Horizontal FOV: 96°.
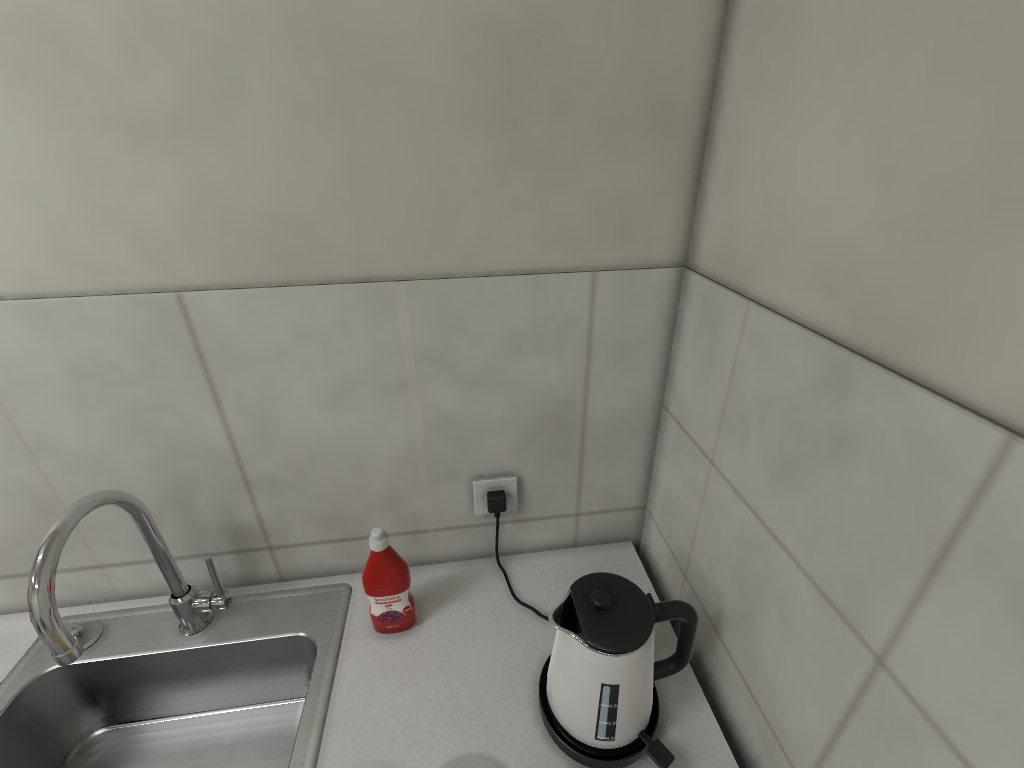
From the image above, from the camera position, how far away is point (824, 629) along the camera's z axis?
19.19 inches

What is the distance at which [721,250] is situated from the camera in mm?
633

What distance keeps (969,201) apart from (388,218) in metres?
0.597

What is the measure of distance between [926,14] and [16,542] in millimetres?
1368

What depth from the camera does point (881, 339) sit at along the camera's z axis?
15.92 inches

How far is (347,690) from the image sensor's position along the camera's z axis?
73.0cm

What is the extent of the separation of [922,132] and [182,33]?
29.20 inches

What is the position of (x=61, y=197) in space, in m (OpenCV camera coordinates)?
(-0.568, -0.235, 0.578)

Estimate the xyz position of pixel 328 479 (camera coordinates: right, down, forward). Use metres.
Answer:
(-0.327, 0.170, 0.818)

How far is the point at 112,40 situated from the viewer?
20.33 inches

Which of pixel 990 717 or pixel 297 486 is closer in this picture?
pixel 990 717

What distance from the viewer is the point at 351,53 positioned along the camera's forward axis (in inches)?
21.66

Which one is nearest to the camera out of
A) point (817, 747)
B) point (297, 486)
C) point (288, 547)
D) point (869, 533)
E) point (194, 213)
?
point (869, 533)

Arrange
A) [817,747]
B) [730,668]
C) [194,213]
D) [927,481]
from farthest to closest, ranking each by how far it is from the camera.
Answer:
[730,668], [194,213], [817,747], [927,481]

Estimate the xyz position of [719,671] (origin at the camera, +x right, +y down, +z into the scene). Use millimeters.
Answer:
(321, 445, 710)

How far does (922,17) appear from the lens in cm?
35.0

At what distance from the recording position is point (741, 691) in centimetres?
65.3

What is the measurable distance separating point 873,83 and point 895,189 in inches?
3.83

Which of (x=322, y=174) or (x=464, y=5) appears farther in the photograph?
(x=322, y=174)

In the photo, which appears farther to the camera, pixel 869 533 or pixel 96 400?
pixel 96 400

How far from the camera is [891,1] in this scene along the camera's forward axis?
1.224ft

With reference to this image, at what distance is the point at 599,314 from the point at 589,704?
552 mm

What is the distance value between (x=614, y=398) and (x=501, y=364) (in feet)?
0.714
